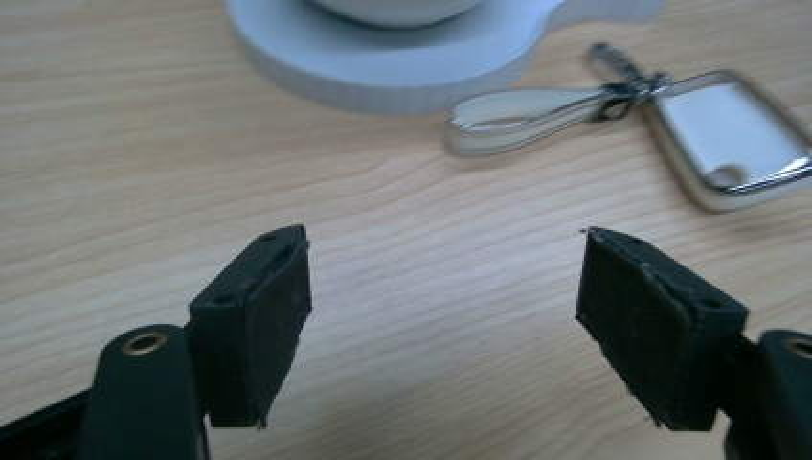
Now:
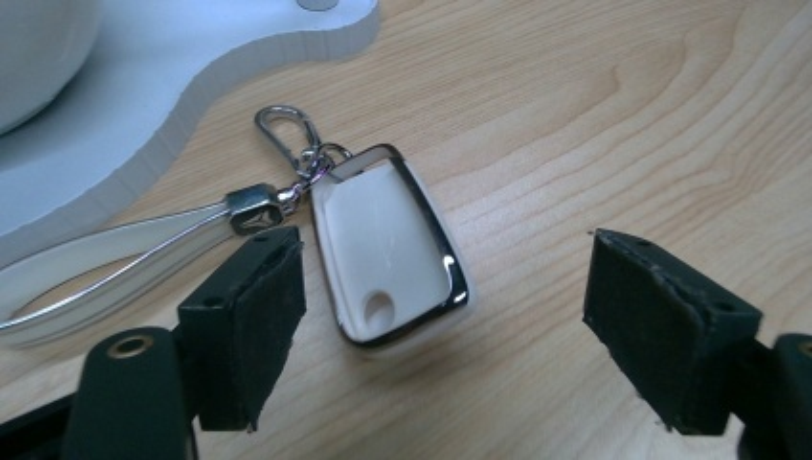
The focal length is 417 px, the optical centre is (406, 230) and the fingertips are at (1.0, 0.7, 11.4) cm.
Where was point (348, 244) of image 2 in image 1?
[695, 131]
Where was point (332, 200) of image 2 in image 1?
[673, 104]
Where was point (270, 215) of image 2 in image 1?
[625, 107]
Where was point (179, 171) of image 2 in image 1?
[533, 74]
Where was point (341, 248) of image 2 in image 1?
[689, 133]
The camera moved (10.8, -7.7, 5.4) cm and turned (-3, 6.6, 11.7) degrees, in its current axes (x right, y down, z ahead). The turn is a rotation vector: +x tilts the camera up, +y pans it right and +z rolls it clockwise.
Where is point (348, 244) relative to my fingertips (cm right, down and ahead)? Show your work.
Match in image 1: (695, 131)
Lens distortion: small
Corrected for the turn = (695, 131) rotated by (3, -6.6, -11.7) degrees = (607, 66)
Parallax in x = 607 − 348 = 259 px
Pixels from centre = 607 − 406 = 201 px
Depth = (focal length × move right − pixels from centre × move ahead) ÷ parallax = (417 × 10.8 − 201 × 5.4) ÷ 259 = (4503.6 − 1085.4) ÷ 259 = 3418.2 ÷ 259 = 13.2 cm
Right of the camera = (x − centre x) × depth ÷ focal length = (348 − 406) × 13.2 ÷ 417 = -1.8 cm
Down from the camera = (y − centre y) × depth ÷ focal length = (244 − 230) × 13.2 ÷ 417 = 0.4 cm
From the fingertips = (right, down, depth) − fingertips = (-1.8, 0.4, 13.2) − (1.0, 0.7, 11.4) = (-2.8, -0.3, 1.8) cm
Between the fingers? no
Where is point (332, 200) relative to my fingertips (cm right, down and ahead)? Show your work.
Match in image 1: (673, 104)
Lens distortion: small
Corrected for the turn = (673, 104) rotated by (3, -6.6, -11.7) degrees = (583, 43)
Parallax in x = 583 − 332 = 251 px
Pixels from centre = 583 − 406 = 177 px
Depth = (focal length × move right − pixels from centre × move ahead) ÷ parallax = (417 × 10.8 − 177 × 5.4) ÷ 251 = (4503.6 − 955.8) ÷ 251 = 3547.8 ÷ 251 = 14.1 cm
Right of the camera = (x − centre x) × depth ÷ focal length = (332 − 406) × 14.1 ÷ 417 = -2.5 cm
Down from the camera = (y − centre y) × depth ÷ focal length = (200 − 230) × 14.1 ÷ 417 = -1.0 cm
From the fingertips = (right, down, depth) − fingertips = (-2.5, -1.0, 14.1) − (1.0, 0.7, 11.4) = (-3.5, -1.7, 2.7) cm
Between the fingers? no
